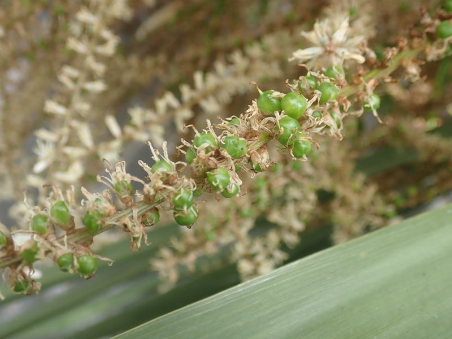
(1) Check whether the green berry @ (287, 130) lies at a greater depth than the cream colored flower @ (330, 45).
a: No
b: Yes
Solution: a
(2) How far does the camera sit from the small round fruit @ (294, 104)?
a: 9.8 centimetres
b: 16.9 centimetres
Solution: a
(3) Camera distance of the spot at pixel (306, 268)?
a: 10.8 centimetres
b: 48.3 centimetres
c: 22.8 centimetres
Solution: a
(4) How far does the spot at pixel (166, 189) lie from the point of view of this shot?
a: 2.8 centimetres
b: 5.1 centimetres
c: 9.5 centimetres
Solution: c
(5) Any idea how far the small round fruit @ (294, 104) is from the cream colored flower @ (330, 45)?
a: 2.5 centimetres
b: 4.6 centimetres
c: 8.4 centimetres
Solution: a
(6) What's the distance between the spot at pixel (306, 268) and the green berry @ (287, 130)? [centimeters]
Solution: 2.6 centimetres
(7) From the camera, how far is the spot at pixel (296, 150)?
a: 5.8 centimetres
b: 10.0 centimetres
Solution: b
